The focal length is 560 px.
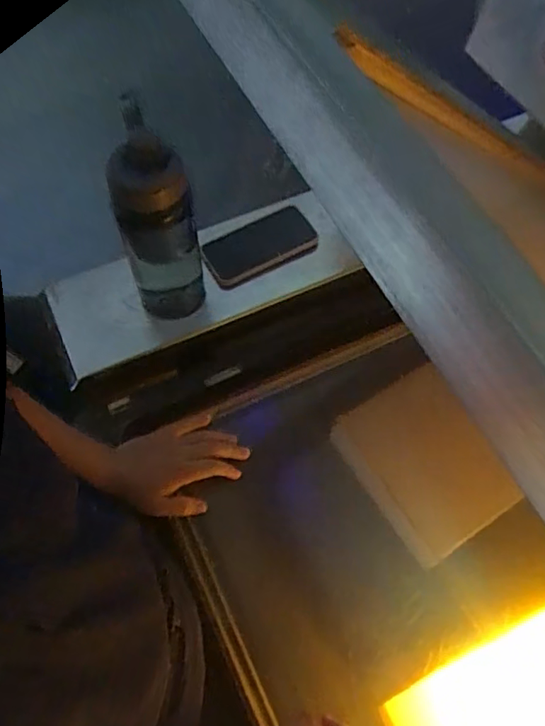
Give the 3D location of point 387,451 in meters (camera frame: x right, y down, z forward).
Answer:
(0.189, 0.145, 0.918)

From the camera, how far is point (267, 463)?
98.4 centimetres

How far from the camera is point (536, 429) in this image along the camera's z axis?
161 mm

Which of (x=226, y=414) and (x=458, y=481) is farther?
(x=458, y=481)

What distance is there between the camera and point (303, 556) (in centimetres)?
93.7

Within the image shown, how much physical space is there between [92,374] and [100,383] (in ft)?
0.048

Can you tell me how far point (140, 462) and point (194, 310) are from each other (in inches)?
8.47

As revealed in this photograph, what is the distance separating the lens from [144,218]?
0.579m

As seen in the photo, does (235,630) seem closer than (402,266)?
No

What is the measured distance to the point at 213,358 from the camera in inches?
29.38

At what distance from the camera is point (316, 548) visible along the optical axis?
945 mm

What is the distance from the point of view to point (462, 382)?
176 mm

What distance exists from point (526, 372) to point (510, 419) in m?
0.015

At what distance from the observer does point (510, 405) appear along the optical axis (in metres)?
0.165

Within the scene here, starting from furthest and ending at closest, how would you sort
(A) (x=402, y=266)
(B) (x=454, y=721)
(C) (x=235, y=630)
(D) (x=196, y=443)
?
1. (B) (x=454, y=721)
2. (D) (x=196, y=443)
3. (C) (x=235, y=630)
4. (A) (x=402, y=266)

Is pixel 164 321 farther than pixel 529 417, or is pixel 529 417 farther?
pixel 164 321

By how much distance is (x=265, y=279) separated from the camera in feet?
2.503

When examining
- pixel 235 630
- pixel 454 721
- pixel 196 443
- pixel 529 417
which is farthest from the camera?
pixel 454 721

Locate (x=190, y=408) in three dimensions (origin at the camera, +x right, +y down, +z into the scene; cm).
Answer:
(-10.9, 6.0, 73.7)

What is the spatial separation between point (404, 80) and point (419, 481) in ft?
2.089

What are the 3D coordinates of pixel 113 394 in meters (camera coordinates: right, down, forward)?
(-0.207, 0.041, 0.725)

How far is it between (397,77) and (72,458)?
487 mm

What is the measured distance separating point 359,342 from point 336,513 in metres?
0.353
